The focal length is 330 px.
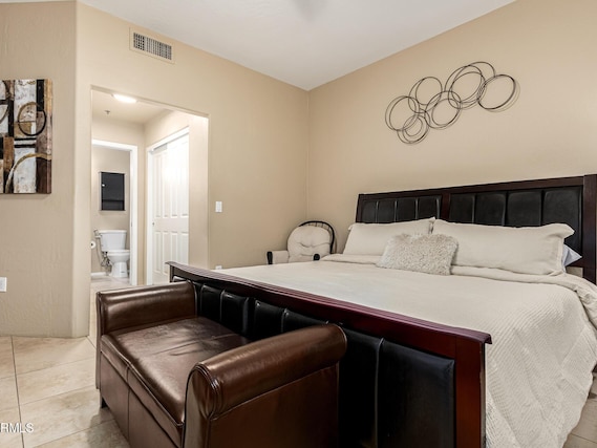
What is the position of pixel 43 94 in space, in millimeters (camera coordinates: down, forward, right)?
(-1067, 2727, -2107)

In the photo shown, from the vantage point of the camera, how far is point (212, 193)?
3.59m

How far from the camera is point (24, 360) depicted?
2288 millimetres

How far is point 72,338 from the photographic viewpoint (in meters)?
2.76

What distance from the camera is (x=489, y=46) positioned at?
2.81m

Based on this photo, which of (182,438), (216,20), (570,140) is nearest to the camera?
(182,438)

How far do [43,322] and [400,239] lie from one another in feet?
9.84

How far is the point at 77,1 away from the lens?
2.73m

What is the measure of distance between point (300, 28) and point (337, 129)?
4.19ft

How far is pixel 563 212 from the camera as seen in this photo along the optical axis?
2339mm

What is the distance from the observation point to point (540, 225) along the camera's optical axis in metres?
2.42

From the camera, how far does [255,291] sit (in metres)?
1.66

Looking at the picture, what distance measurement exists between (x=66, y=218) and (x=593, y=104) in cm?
410

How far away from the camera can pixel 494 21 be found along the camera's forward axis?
9.11 ft

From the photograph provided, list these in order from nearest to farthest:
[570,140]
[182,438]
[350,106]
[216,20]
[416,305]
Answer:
[182,438] < [416,305] < [570,140] < [216,20] < [350,106]

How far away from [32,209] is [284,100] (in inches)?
115

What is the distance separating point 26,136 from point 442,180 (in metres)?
3.63

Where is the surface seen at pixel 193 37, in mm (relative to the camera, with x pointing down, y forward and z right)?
(-1812, 3217, -1018)

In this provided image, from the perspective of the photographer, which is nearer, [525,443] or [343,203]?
[525,443]

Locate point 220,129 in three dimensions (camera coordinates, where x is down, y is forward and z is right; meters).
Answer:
(-1.04, 3.65, -0.86)

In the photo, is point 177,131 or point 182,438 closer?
point 182,438

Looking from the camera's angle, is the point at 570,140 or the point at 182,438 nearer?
the point at 182,438

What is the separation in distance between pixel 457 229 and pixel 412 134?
1.28 m
